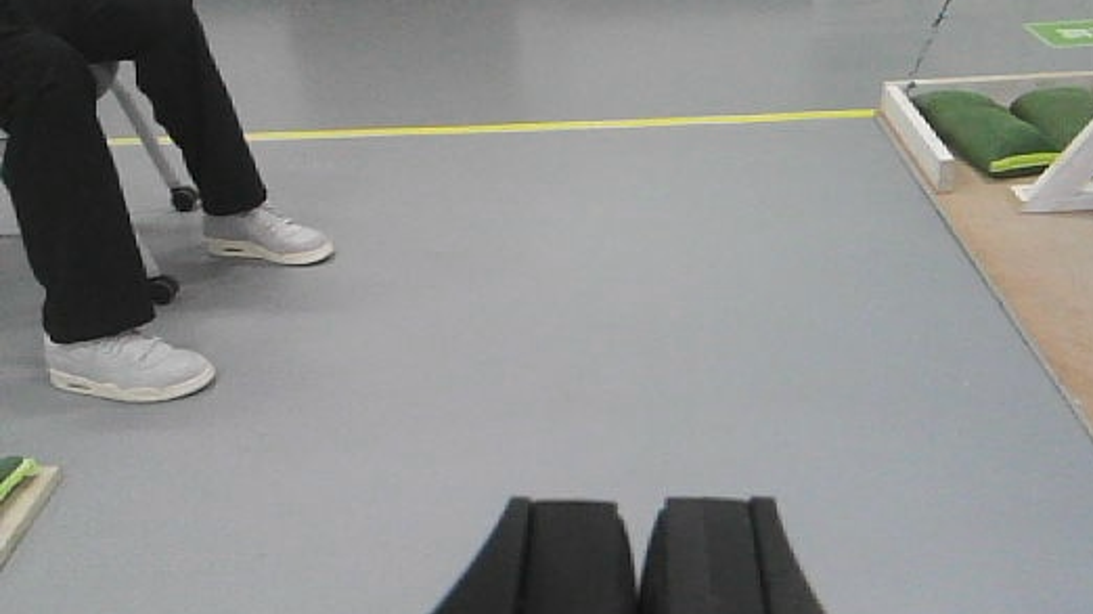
gripper opening for the white shoe near (122, 367): 0.11 m
the white shoe near (122, 367) ↔ the white wooden frame brace near (1068, 189) distance: 1.81 m
the white shoe near (122, 367) measured length: 0.26 m
the white wooden frame brace near (1068, 189) camera distance: 2.14 m
